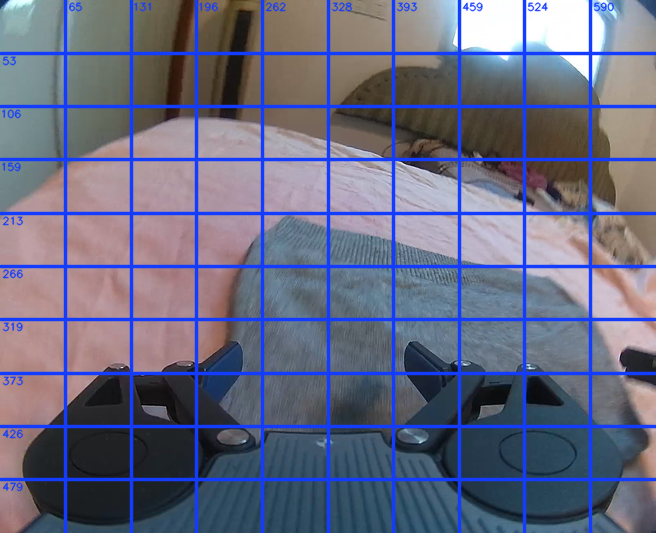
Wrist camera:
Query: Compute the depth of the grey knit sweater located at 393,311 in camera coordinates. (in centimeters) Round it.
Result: around 25 cm
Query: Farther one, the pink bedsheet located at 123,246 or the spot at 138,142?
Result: the spot at 138,142
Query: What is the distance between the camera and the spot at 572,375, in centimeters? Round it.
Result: around 23 cm
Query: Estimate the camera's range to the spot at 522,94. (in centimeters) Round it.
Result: around 109 cm
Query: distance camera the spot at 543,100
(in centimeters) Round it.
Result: around 109 cm
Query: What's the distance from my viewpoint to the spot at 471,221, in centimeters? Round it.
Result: around 47 cm
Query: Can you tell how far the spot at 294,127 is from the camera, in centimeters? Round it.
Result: around 127 cm
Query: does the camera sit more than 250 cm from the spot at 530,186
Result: nope
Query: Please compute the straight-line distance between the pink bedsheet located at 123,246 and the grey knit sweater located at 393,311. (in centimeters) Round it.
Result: around 24 cm
